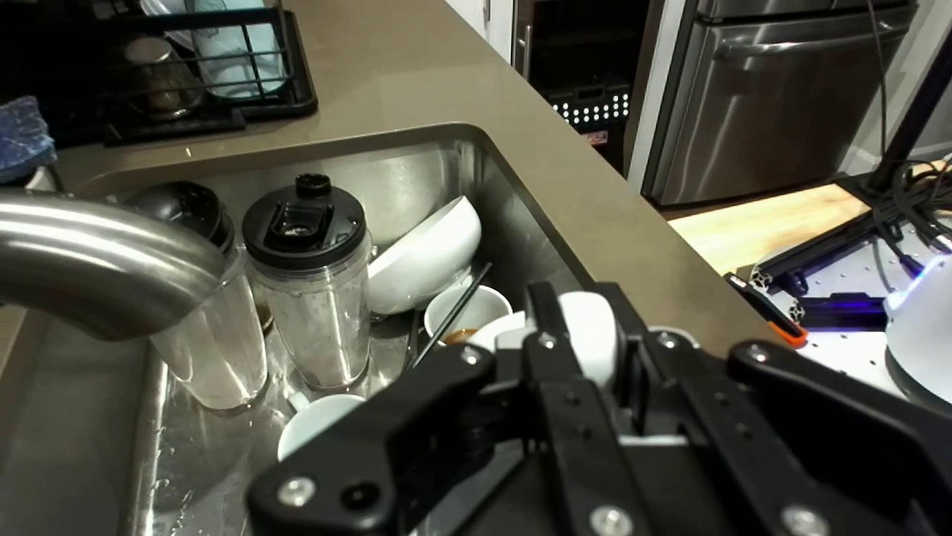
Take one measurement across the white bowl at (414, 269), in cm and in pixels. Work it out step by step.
Real span ≈ 7.1 cm
Opposite edges: (404, 235), (443, 288)
Span in the image = √((443 - 404)² + (288 - 235)²) = 66 px
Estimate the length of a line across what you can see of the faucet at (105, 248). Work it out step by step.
Real span ≈ 4.1 cm
Opposite edges: (80, 328), (119, 205)
Span in the image = √((119 - 80)² + (328 - 205)²) = 129 px
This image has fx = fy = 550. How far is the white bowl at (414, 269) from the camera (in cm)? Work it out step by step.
Depth = focal length × real span / span in the image = 550 × 7.1 / 66 = 59.2 cm
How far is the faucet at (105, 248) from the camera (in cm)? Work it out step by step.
Depth = focal length × real span / span in the image = 550 × 4.1 / 129 = 17.5 cm
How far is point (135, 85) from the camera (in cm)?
55.5
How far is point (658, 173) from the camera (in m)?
2.169
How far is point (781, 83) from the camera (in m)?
1.957
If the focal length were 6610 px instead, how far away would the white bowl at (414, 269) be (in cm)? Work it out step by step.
Depth = focal length × real span / span in the image = 6610 × 7.1 / 66 = 711.1 cm
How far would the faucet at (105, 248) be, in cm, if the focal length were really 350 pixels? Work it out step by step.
Depth = focal length × real span / span in the image = 350 × 4.1 / 129 = 11.1 cm
